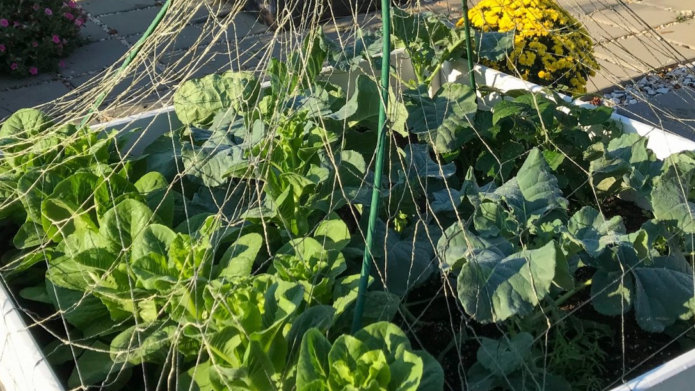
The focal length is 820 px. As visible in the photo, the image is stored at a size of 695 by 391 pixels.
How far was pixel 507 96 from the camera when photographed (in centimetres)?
247

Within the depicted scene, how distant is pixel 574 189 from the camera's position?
7.08ft

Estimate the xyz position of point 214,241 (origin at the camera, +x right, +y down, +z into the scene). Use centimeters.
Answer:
(-27, 10, 173)

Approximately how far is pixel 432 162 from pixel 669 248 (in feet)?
1.98

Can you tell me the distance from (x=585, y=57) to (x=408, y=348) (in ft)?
7.27

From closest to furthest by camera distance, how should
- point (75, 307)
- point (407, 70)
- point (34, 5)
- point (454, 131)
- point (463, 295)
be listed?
point (463, 295) < point (75, 307) < point (454, 131) < point (407, 70) < point (34, 5)

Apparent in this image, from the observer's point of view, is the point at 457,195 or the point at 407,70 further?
the point at 407,70

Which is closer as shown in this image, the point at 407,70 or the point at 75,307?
the point at 75,307

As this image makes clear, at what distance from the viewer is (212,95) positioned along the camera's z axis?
2398 mm

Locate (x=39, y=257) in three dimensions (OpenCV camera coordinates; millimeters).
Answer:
(-712, 145, 1958)

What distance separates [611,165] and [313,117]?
0.75 meters

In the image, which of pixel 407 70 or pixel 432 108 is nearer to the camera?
pixel 432 108

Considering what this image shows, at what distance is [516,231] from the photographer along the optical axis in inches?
67.5

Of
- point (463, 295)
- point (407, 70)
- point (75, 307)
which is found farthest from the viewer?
point (407, 70)

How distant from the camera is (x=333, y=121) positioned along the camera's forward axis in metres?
2.13

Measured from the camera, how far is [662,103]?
3.73 meters

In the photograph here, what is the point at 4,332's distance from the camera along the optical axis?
1.75m

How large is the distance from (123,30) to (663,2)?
3355mm

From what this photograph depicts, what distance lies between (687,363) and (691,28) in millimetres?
3786

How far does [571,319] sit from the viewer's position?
68.4 inches

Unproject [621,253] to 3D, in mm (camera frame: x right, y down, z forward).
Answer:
(564, 119, 1657)

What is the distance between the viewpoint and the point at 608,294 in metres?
1.65

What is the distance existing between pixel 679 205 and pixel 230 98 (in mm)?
1258
